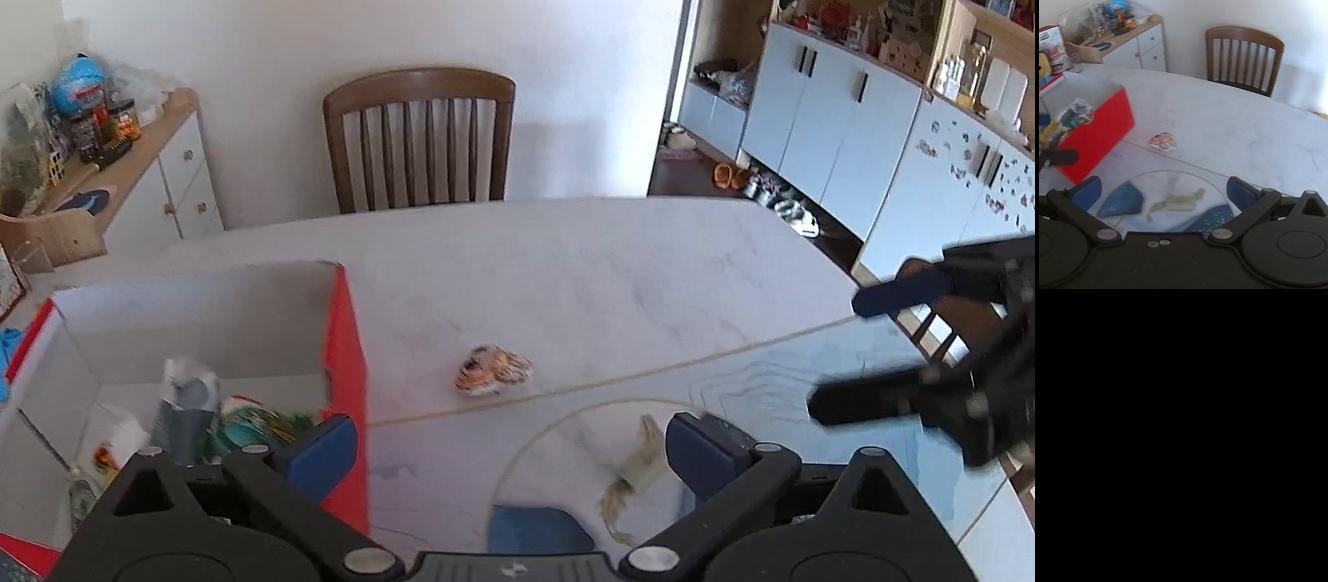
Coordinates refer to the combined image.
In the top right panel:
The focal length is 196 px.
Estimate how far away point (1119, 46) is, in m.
0.876
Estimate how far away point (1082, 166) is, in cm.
36.6
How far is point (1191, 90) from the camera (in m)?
0.556
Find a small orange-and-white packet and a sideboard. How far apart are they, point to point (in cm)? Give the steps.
Small orange-and-white packet: pixel (1163, 140), depth ≈ 39.4 cm
Sideboard: pixel (1133, 43), depth ≈ 96.5 cm
Offset in the image plane ≈ 52.2 cm
Depth offset = 96.5 − 39.4 = 57.1 cm
Straight-line distance = √(offset in the image plane² + depth offset²) = √(52.2² + 57.1²) = 77.4 cm
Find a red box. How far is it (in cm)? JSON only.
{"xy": [1099, 137], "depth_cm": 38.4}
